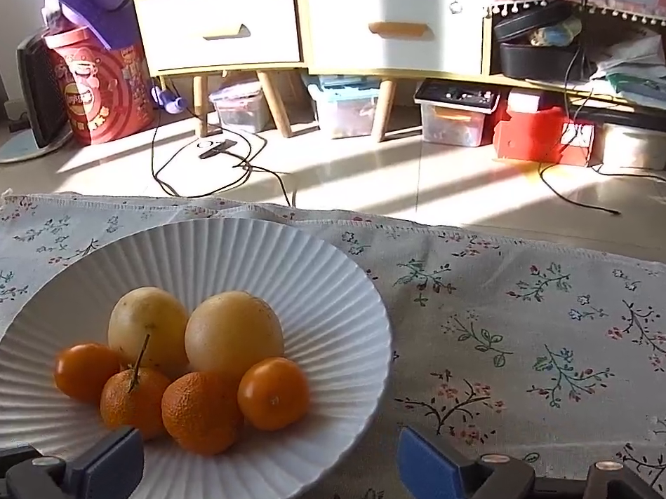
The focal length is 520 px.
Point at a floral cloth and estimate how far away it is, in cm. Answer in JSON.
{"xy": [565, 360], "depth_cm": 20.1}
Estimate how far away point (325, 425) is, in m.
0.17
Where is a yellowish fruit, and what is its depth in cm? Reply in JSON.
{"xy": [148, 309], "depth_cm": 19.6}
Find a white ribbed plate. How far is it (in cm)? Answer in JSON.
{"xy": [331, 312], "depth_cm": 21.0}
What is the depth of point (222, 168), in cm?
87.5
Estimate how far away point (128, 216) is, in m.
0.32
